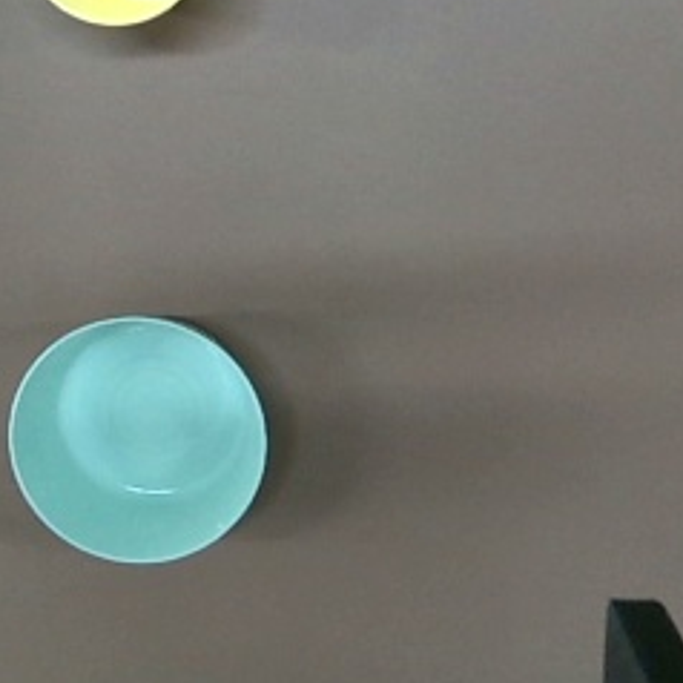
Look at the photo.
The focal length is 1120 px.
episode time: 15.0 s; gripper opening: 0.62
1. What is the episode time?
The episode time is 15.0 s.
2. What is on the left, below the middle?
An empty turquoise bowl
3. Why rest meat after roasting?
Resting lets the juices redistribute so the meat stays moist when cut.
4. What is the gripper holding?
Nothing
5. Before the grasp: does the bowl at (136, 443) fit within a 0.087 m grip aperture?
No
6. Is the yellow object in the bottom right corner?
No, the yellow object is at the top left edge.
